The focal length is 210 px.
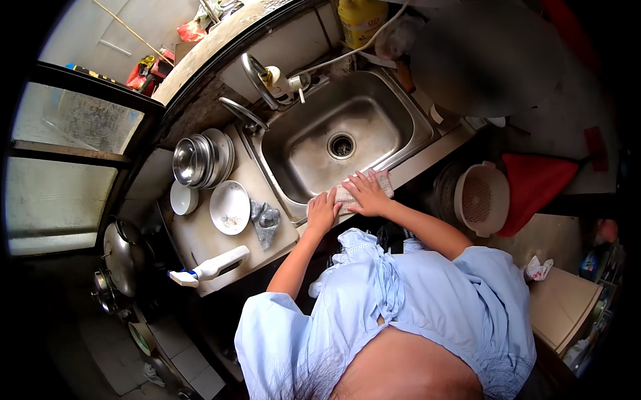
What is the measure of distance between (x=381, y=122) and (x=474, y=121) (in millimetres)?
367

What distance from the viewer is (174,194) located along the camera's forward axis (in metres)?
0.66

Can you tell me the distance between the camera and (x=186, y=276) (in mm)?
385

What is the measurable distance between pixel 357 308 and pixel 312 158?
640 millimetres

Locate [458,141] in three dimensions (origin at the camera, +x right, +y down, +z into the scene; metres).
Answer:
(0.418, -0.169, 0.497)

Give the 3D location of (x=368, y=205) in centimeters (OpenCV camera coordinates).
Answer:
(12.3, 2.0, 50.9)

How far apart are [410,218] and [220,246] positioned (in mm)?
614

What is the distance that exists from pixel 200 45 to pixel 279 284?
77.6 cm

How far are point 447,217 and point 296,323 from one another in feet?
1.81

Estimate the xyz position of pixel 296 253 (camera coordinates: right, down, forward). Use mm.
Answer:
(-52, 122, 438)

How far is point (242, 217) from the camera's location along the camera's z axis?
0.62 meters

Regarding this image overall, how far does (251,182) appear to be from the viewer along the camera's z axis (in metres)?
0.62

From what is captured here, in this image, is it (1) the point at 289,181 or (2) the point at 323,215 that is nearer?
(2) the point at 323,215

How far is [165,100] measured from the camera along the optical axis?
0.47 metres

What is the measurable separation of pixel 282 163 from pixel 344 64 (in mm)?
443

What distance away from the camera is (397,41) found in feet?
1.37

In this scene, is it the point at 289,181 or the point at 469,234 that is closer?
the point at 469,234

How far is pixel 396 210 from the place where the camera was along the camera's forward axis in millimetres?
449

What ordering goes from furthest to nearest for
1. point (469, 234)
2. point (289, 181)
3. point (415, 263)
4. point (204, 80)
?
point (289, 181), point (469, 234), point (204, 80), point (415, 263)

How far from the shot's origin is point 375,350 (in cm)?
16.5

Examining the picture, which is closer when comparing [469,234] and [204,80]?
[204,80]

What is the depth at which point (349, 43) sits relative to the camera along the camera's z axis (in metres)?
0.51

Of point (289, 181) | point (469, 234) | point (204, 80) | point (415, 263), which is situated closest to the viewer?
point (415, 263)
